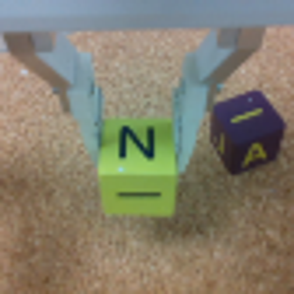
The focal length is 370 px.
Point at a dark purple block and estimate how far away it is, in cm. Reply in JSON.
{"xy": [246, 138], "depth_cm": 21.8}
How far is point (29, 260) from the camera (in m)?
0.23
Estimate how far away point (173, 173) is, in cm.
17.4
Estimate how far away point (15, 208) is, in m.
0.25
